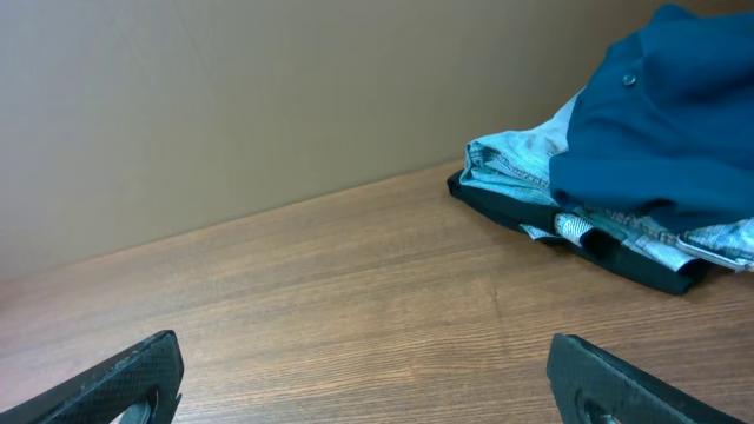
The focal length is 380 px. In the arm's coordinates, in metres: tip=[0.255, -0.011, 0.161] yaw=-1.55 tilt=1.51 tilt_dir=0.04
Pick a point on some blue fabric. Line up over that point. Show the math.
Blue fabric: at (655, 163)
Going straight down, the gripper lands: below the picture
Offset right in the picture ≈ 0.177 m
Offset up in the picture ≈ 0.175 m
Picture right, in the arm's axes = (cos(yaw), sin(yaw)) = (cos(-1.55), sin(-1.55)) = (0.021, -1.000)
Picture up, in the arm's axes = (-sin(yaw), cos(yaw)) = (1.000, 0.021)
Move = offset right × picture right + offset up × picture up = 0.177 × (0.021, -1.000) + 0.175 × (1.000, 0.021) = (0.179, -0.173) m
Goal = tip + move = (0.255, -0.011) + (0.179, -0.173) = (0.434, -0.184) m
Distance to move = √(0.179² + (-0.173)²) = 0.249 m
Already lined up (within 0.02 m)? 0.249 ≥ 0.02, so no
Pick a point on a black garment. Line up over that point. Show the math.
Black garment: at (511, 212)
Going straight down, the gripper lands: below the picture
Offset right in the picture ≈ 0.101 m
Offset up in the picture ≈ 0.272 m
Picture right, in the arm's axes = (cos(yaw), sin(yaw)) = (cos(-1.55), sin(-1.55)) = (0.021, -1.000)
Picture up, in the arm's axes = (-sin(yaw), cos(yaw)) = (1.000, 0.021)
Move = offset right × picture right + offset up × picture up = 0.101 × (0.021, -1.000) + 0.272 × (1.000, 0.021) = (0.274, -0.095) m
Goal = tip + move = (0.255, -0.011) + (0.274, -0.095) = (0.529, -0.106) m
Distance to move = √(0.274² + (-0.095)²) = 0.290 m
Already lined up (within 0.02 m)? 0.290 ≥ 0.02, so no
